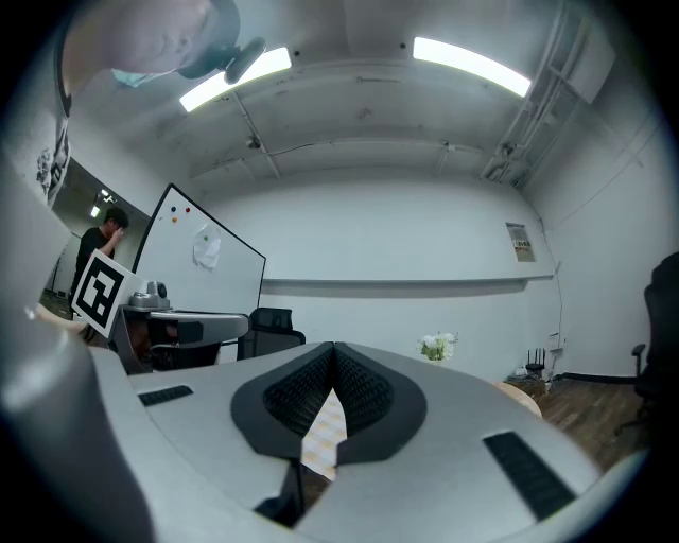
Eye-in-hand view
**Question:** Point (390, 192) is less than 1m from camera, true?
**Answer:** No

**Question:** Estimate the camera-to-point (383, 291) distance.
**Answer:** Approximately 1.59m

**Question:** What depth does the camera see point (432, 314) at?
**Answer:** Approximately 1.44m

